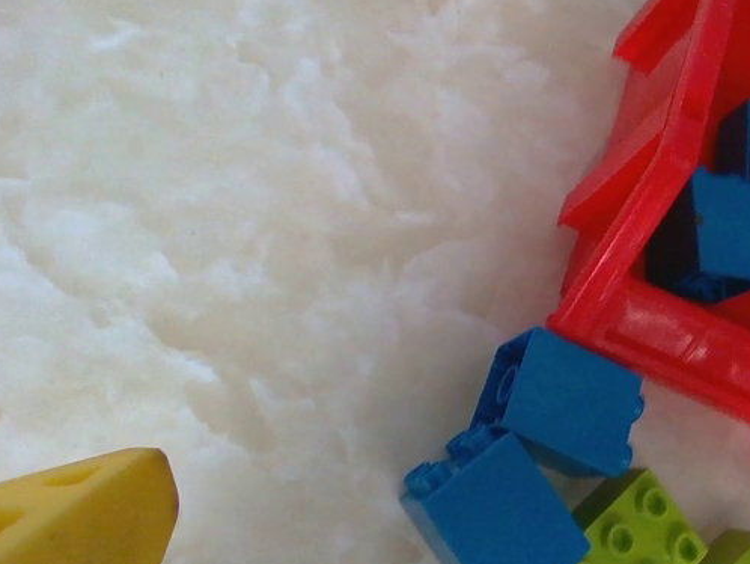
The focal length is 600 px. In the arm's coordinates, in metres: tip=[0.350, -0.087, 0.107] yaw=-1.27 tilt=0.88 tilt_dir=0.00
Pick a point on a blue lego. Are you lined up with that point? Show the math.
Blue lego: pixel (499, 528)
Going straight down, the gripper lands at: (361, 488)
Offset right in the image: about 0.032 m
Offset up in the image: about -0.010 m
Image right, in the arm's axes = (cos(yaw), sin(yaw)) = (cos(-1.27), sin(-1.27)) = (0.296, -0.955)
Image up, in the arm's axes = (-sin(yaw), cos(yaw)) = (0.955, 0.296)
Move = offset right * image right + offset up * image up = 0.032 * (0.296, -0.955) + (-0.010) * (0.955, 0.296) = (0.000, -0.034) m
Goal = tip + move = (0.350, -0.087) + (0.000, -0.034) = (0.350, -0.121) m
Distance to move = sqrt(0.000^2 + (-0.034)^2) = 0.034 m
Lined up (within 0.02 m)? 0.034 >= 0.02, so no
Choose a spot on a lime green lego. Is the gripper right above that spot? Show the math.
Lime green lego: pixel (646, 548)
Going straight down, the gripper lands at: (361, 488)
Offset right in the image: about 0.083 m
Offset up in the image: about -0.015 m
Image right, in the arm's axes = (cos(yaw), sin(yaw)) = (cos(-1.27), sin(-1.27)) = (0.296, -0.955)
Image up, in the arm's axes = (-sin(yaw), cos(yaw)) = (0.955, 0.296)
Move = offset right * image right + offset up * image up = 0.083 * (0.296, -0.955) + (-0.015) * (0.955, 0.296) = (0.010, -0.084) m
Goal = tip + move = (0.350, -0.087) + (0.010, -0.084) = (0.360, -0.171) m
Distance to move = sqrt(0.010^2 + (-0.084)^2) = 0.085 m
Lined up (within 0.02 m)? 0.085 >= 0.02, so no
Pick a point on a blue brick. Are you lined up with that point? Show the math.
Blue brick: pixel (573, 404)
Going straight down, the gripper lands at: (361, 488)
Offset right in the image: about 0.055 m
Offset up in the image: about 0.024 m
Image right, in the arm's axes = (cos(yaw), sin(yaw)) = (cos(-1.27), sin(-1.27)) = (0.296, -0.955)
Image up, in the arm's axes = (-sin(yaw), cos(yaw)) = (0.955, 0.296)
Move = offset right * image right + offset up * image up = 0.055 * (0.296, -0.955) + 0.024 * (0.955, 0.296) = (0.039, -0.045) m
Goal = tip + move = (0.350, -0.087) + (0.039, -0.045) = (0.389, -0.132) m
Distance to move = sqrt(0.039^2 + (-0.045)^2) = 0.060 m
Lined up (within 0.02 m)? 0.060 >= 0.02, so no
